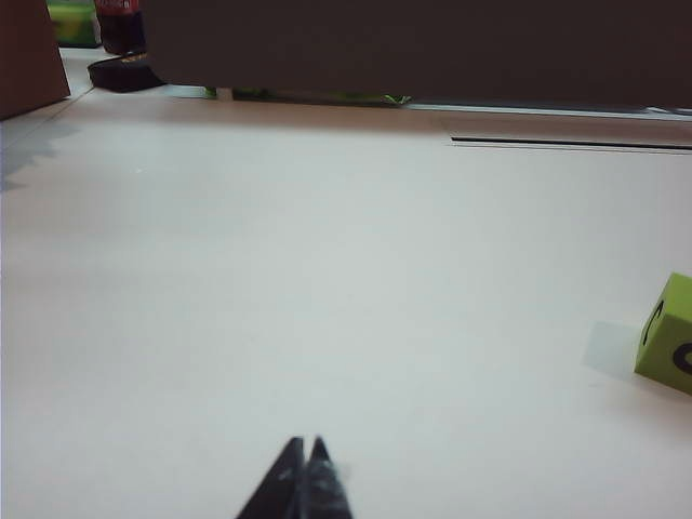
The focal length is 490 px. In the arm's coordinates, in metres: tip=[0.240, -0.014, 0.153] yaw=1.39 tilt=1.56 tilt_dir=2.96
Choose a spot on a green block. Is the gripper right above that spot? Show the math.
Green block: pixel (670, 333)
Spot straight below the gripper: below the image
Offset right in the image ≈ 0.195 m
Offset up in the image ≈ 0.168 m
Image right, in the arm's axes = (cos(yaw), sin(yaw)) = (cos(1.39), sin(1.39)) = (0.180, 0.984)
Image up, in the arm's axes = (-sin(yaw), cos(yaw)) = (-0.984, 0.180)
Move = offset right × image right + offset up × image up = 0.195 × (0.180, 0.984) + 0.168 × (-0.984, 0.180) = (-0.130, 0.222) m
New position = tip + move = (0.240, -0.014) + (-0.130, 0.222) = (0.110, 0.208) m
Distance to move = √((-0.130)² + 0.222²) = 0.257 m
Lined up (within 0.02 m)? 0.257 ≥ 0.02, so no
